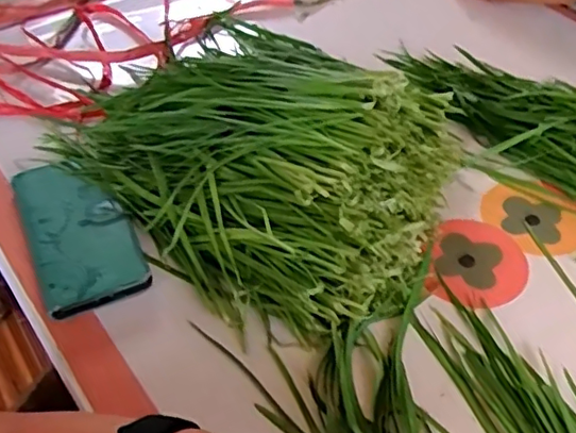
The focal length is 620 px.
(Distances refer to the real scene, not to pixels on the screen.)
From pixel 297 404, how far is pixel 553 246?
26.9 centimetres

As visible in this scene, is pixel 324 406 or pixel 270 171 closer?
pixel 324 406

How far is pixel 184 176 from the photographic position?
1.624 feet

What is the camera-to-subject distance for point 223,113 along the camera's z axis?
0.508m

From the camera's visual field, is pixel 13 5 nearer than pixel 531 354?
No

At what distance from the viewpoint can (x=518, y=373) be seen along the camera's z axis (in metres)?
0.435

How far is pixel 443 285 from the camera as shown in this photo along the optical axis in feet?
1.621

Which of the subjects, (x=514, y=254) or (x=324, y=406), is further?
(x=514, y=254)

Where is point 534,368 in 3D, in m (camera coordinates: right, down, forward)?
(0.178, 0.110, 0.439)

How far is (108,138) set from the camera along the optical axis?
0.558m

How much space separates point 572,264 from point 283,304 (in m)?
0.257

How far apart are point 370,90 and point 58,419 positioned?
12.09 inches

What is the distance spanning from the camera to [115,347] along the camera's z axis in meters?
0.451

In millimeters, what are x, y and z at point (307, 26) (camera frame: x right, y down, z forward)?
(25, -242, 791)

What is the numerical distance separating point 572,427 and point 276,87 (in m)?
0.334

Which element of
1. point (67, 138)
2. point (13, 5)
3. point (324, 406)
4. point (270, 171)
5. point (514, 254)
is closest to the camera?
point (324, 406)

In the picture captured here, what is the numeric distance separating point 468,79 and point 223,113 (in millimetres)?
292

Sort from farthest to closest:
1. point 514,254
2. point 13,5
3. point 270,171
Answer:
point 13,5 > point 514,254 > point 270,171

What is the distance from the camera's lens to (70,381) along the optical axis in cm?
44.4

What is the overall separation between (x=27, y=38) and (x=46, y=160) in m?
0.209

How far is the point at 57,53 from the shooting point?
2.237 feet

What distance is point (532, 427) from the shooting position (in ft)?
1.330

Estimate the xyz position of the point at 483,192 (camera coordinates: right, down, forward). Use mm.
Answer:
(183, -23, 575)
